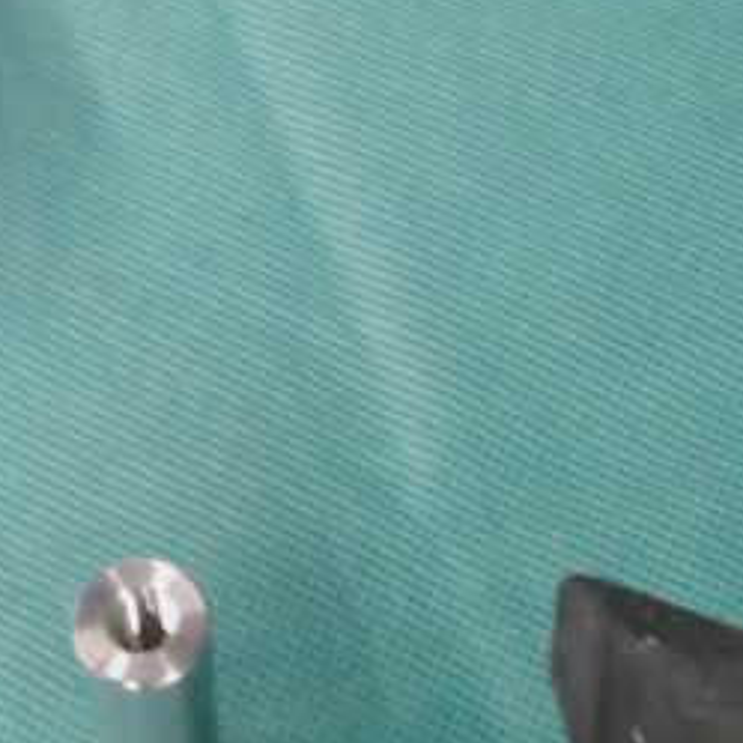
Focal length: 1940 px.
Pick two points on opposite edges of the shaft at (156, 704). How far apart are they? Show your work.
True size ≈ 1.1 cm
Opposite edges: (98, 709), (214, 701)
Apparent size = √((214 − 98)² + (709 − 701)²) = 116 px
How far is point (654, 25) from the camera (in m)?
0.251
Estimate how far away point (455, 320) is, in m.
0.232
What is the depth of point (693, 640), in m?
0.132
